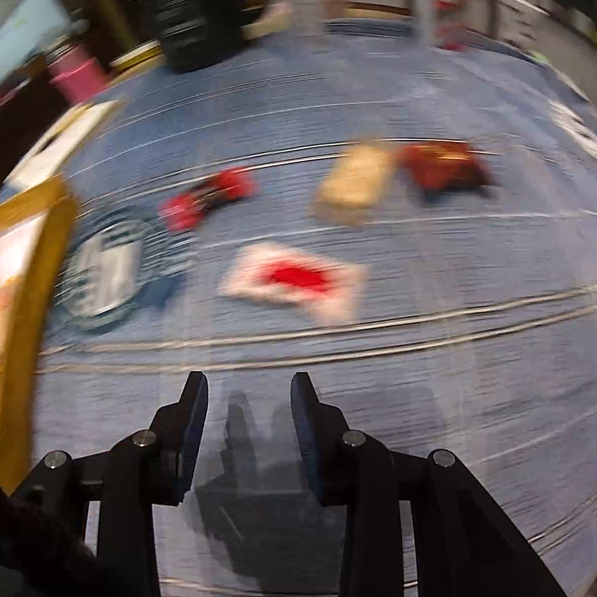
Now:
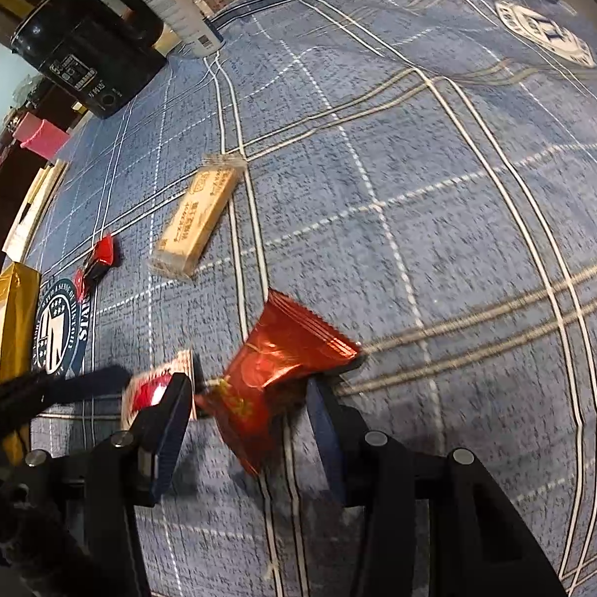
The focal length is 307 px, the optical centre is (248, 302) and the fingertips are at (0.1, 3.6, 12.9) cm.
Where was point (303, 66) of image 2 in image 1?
[433, 98]
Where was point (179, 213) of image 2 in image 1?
[347, 171]
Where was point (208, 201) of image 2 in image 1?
[378, 169]
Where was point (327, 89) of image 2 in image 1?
[452, 123]
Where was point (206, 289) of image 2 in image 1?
[382, 243]
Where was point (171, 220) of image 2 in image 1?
[330, 174]
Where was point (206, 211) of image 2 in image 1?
[379, 177]
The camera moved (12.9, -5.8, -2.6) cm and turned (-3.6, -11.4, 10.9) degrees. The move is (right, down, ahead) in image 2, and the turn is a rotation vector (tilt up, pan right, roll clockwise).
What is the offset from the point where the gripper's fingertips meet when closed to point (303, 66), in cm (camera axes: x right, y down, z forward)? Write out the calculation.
Same point in image 1: (433, 98)
Lens distortion: too large to triangulate
Estimated depth ≈ 18.5 cm
Right of the camera ≈ 4.3 cm
Down from the camera ≈ -18.5 cm
From the fingertips = (right, down, depth) − fingertips = (4.3, -18.5, 18.5) − (0.1, 3.6, 12.9) = (4.2, -22.1, 5.6) cm
Between the fingers? no
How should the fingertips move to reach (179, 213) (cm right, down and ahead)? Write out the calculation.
Same point in image 1: (347, 171)
Lens distortion: significant, but it mostly cancels in the depth
With the camera's turn undone = (347, 171) rotated by (3.6, 11.4, -10.9) degrees = (391, 111)
Shift in x = 391 − 179 = 212 px
Pixels from centre = 391 − 248 = 143 px
Depth = (focal length × move right − pixels from centre × move ahead) ÷ shift = (307 × 12.9 − 143 × (-2.6)) ÷ 212 = (3960.3 − (-371.8)) ÷ 212 = 4332.1 ÷ 212 = 20.4 cm
Right of the camera ≈ -4.8 cm
Down from the camera ≈ -6.2 cm
From the fingertips = (right, down, depth) − fingertips = (-4.8, -6.2, 20.4) − (0.1, 3.6, 12.9) = (-4.9, -9.8, 7.5) cm
Between the fingers? no
